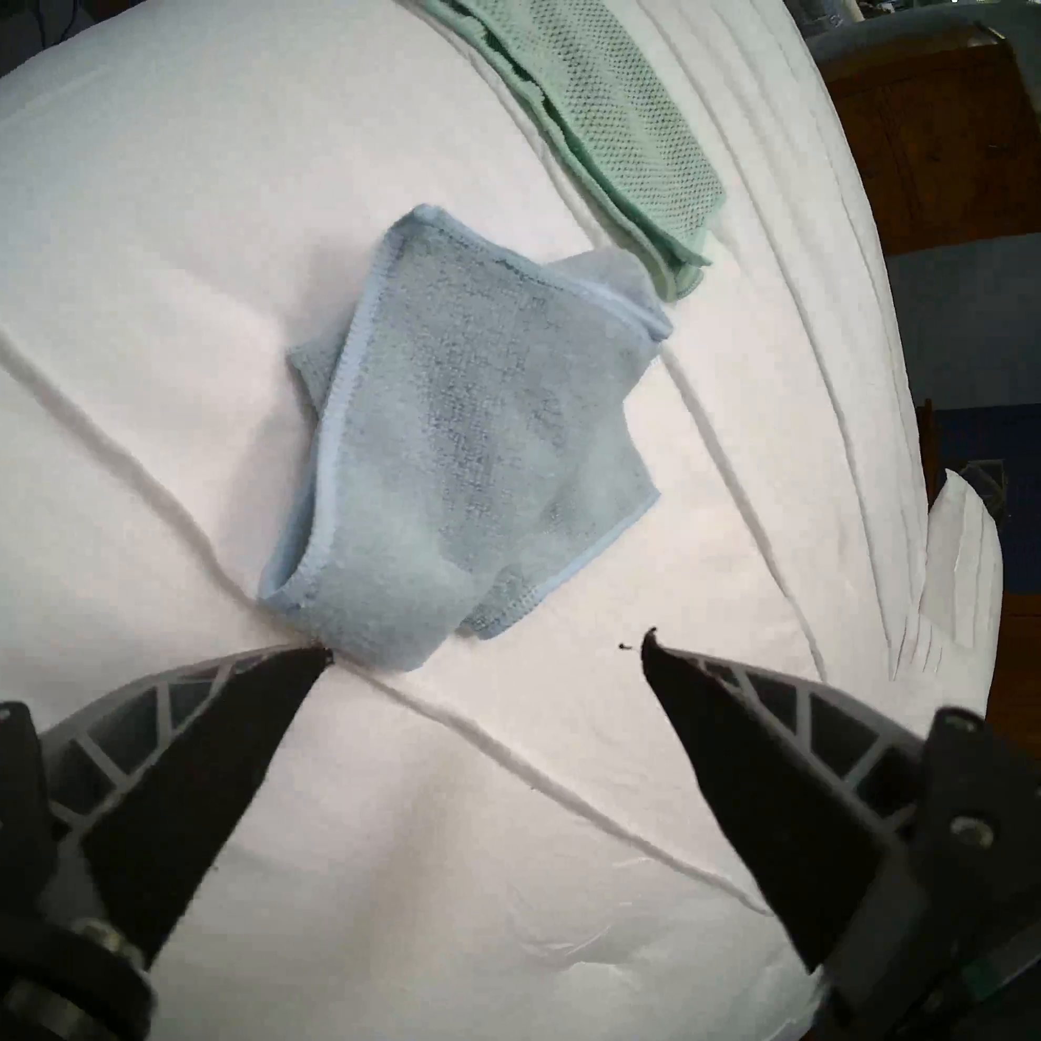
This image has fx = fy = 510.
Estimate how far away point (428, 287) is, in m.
0.153
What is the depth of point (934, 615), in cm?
101.1
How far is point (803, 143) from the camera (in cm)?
48.2
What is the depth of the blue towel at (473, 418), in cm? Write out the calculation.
Real span ≈ 12.2 cm
Edges: (446, 637), (496, 246)
Span in the image = √((496 - 446)² + (637 - 246)²) = 394 px
Depth = focal length × real span / span in the image = 510 × 12.2 / 394 = 15.8 cm
